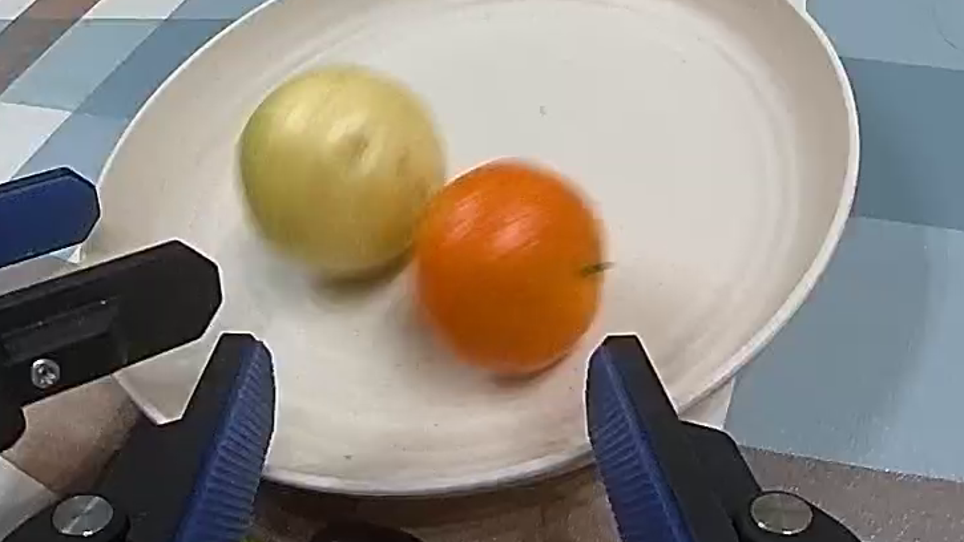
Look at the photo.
The true width of the orange located at (508,266) is 0.04 metres.
The estimated depth of the orange located at (508,266) from the camera is 0.15 metres.
